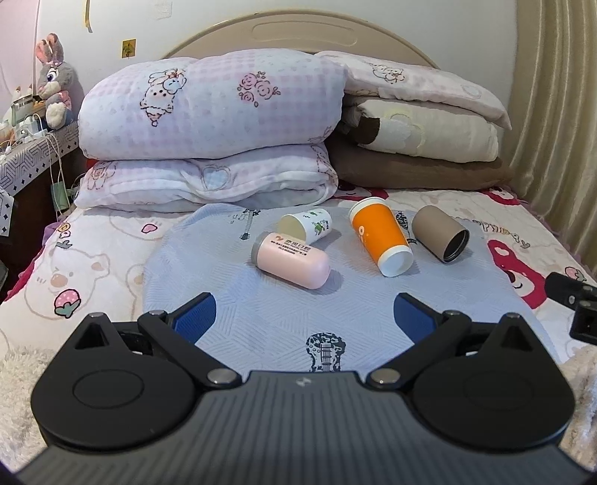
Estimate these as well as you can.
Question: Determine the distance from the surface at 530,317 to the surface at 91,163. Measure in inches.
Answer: 41.5 in

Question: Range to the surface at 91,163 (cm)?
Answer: 57.5 cm

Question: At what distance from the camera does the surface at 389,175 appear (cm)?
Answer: 72.6 cm

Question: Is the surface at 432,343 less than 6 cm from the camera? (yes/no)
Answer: no

